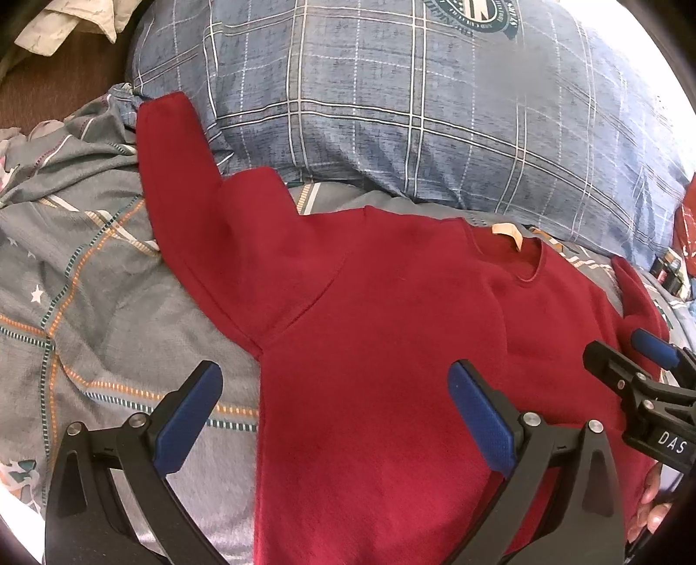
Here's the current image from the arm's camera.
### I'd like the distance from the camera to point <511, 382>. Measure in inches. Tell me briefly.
The camera is separated from point <511, 382> by 6.0 inches.

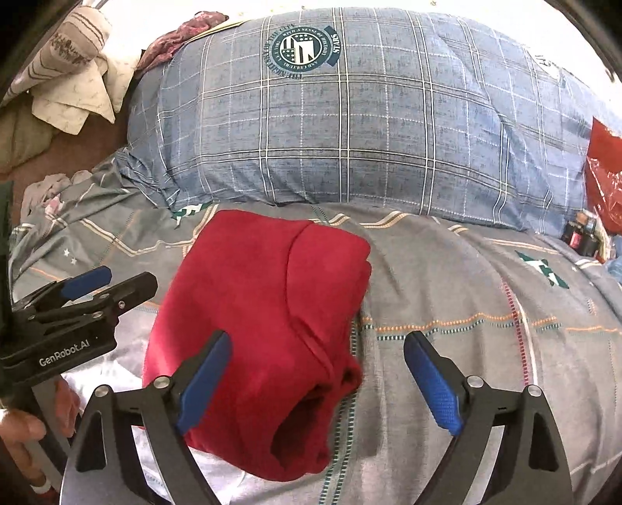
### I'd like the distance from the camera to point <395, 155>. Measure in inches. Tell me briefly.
The camera is separated from point <395, 155> by 14.9 inches.

